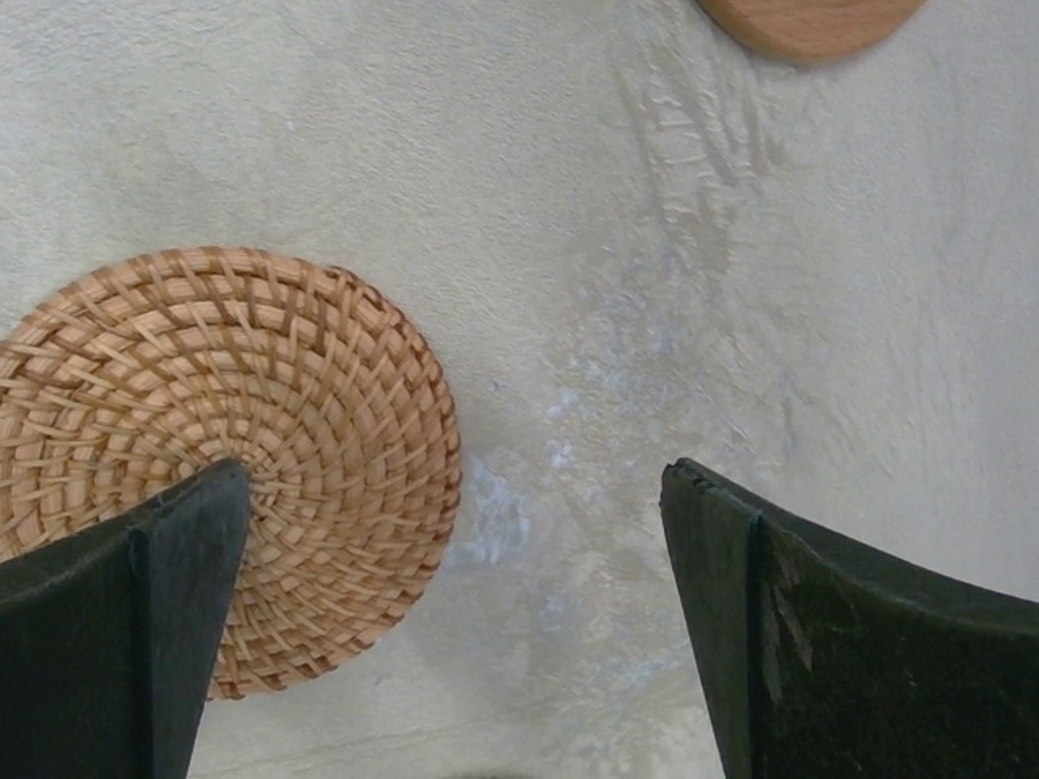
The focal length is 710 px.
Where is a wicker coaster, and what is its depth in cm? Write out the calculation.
Location: (206, 356)
Opposite edges: (9, 338), (435, 567)
Span in pixels = √((435 - 9)² + (567 - 338)²) = 484 px
Actual span ≈ 10.5 cm
Depth = focal length · actual span / span in pixels = 710 · 10.5 / 484 = 15.4 cm
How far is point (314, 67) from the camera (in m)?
0.141
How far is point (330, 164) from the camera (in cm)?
14.7
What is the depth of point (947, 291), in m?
0.214
